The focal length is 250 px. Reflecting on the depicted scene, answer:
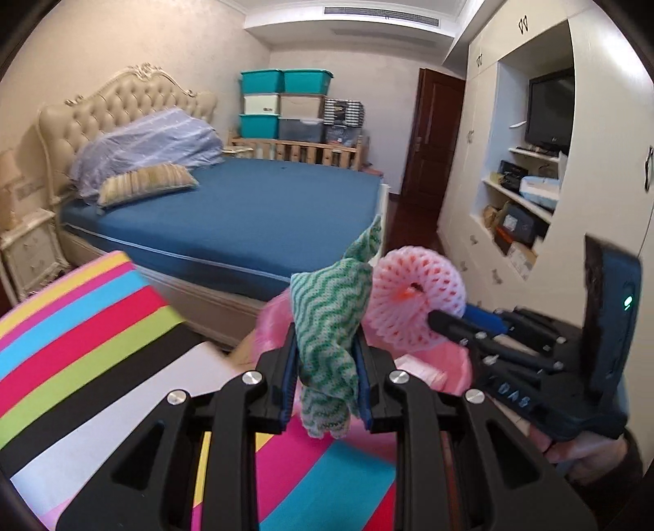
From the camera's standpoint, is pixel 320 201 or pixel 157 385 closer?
pixel 157 385

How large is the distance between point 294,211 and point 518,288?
1000 mm

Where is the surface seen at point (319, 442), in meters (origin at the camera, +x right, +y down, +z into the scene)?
(-0.007, 0.147, 0.175)

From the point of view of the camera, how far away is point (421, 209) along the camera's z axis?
3.515 metres

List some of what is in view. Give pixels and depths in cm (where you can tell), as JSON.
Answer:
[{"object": "striped cover", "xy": [81, 327]}, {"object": "green wavy-patterned cloth", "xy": [331, 327], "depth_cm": 9.1}]

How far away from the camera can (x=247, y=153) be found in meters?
2.862

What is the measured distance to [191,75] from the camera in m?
1.807

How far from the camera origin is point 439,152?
3066mm

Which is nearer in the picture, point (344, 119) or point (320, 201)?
point (320, 201)

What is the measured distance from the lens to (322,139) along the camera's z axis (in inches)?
110.47

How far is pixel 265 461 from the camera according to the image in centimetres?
15.2

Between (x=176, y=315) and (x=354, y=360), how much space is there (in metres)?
0.272

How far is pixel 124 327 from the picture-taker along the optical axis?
0.234 m

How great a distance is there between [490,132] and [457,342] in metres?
1.847

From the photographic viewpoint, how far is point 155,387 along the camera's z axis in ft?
0.608

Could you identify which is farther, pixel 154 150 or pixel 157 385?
pixel 154 150

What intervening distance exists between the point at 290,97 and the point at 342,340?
3.318 metres

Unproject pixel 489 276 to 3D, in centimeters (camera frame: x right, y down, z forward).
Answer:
(87.5, 4.6, 115.8)
